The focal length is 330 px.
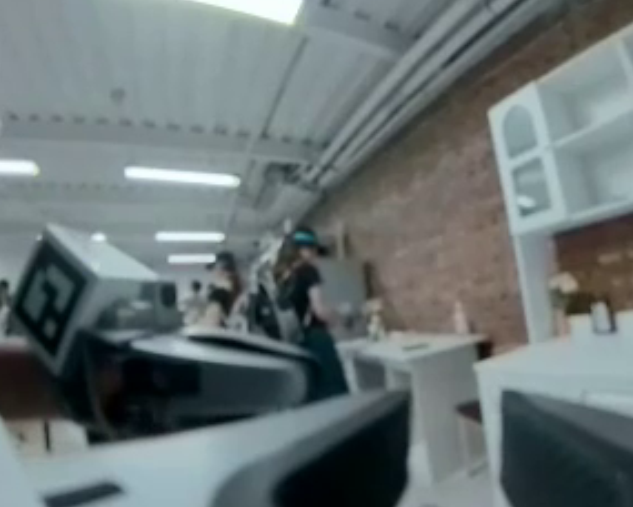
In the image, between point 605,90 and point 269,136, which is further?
point 269,136

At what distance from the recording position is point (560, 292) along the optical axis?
1.214 meters

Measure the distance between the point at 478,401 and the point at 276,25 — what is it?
2793mm

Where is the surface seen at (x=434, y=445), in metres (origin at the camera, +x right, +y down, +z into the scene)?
(0.563, 1.062, 1.606)

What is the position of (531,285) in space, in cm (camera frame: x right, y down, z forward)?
(94.0, 16.1, 126.3)

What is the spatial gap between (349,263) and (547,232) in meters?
2.171

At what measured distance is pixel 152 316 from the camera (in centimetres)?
23.3

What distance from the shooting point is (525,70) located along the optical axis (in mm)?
1465

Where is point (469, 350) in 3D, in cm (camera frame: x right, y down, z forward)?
(87.3, 59.9, 179.9)

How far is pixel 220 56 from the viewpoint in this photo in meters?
2.465

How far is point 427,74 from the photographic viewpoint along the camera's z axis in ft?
6.479

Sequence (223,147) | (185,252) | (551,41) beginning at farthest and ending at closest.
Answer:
(185,252), (223,147), (551,41)

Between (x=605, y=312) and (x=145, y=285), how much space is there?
1540mm

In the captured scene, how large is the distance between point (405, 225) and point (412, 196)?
0.854ft

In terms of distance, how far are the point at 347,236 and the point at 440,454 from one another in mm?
2657

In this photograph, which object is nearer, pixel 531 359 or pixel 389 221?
pixel 531 359

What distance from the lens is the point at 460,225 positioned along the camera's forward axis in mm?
2074

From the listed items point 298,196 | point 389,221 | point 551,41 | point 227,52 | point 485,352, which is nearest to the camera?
point 551,41

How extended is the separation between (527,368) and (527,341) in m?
0.793

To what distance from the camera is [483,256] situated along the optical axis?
6.180 ft

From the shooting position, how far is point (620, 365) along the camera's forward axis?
648mm

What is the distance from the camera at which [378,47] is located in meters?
2.032

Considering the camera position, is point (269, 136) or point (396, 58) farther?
point (269, 136)
